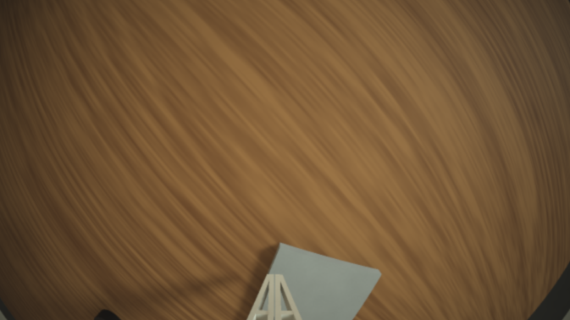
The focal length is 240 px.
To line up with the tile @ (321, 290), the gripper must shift right.
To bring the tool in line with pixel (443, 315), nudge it right.
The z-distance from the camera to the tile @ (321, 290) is 0.13 m.
